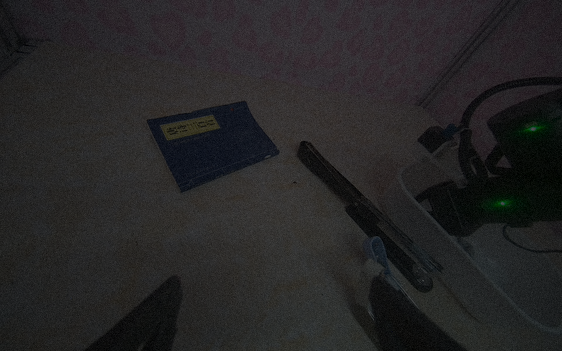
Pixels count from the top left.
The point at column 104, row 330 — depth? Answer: 17.5 cm
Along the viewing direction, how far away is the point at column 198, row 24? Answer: 46.1 cm
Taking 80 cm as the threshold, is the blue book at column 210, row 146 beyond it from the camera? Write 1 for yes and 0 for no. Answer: 0
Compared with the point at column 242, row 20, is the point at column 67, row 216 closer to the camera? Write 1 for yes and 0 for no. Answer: 1
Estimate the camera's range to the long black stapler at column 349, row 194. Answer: 32.8 cm
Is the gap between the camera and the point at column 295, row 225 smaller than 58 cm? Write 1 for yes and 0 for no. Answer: 1
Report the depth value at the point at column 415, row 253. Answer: 28.1 cm
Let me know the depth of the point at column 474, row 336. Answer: 26.4 cm
